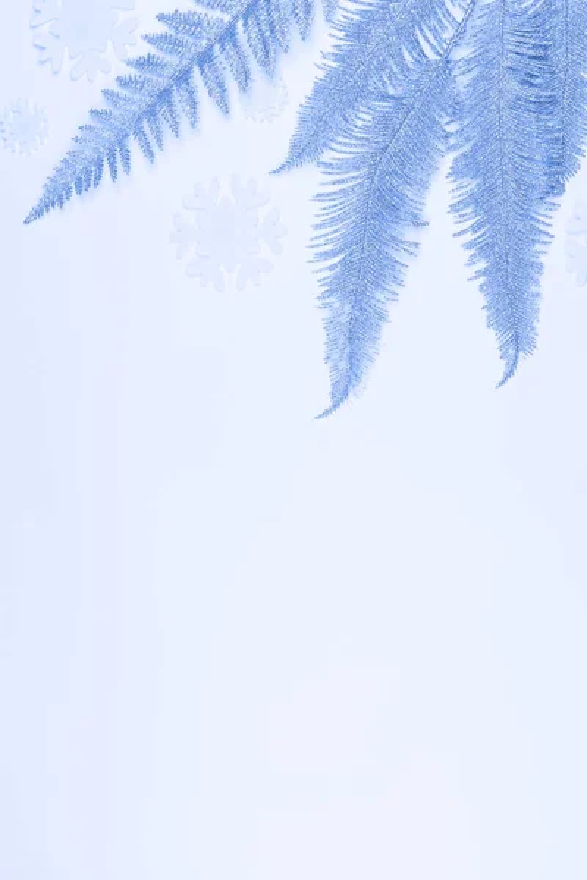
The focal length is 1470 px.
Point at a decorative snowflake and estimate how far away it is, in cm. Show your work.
Pixel: (228, 233)
Endpoints: (178, 258), (276, 209)
Size in the image = √((276 - 178)² + (258 - 209)²) = 110 px
Real size ≈ 4.7 cm
Distance = focal length × real size / size in the image = 1470 × 4.7 / 110 = 62.8 cm
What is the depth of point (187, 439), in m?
0.641
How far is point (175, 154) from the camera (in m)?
0.628
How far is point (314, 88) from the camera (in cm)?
61.9
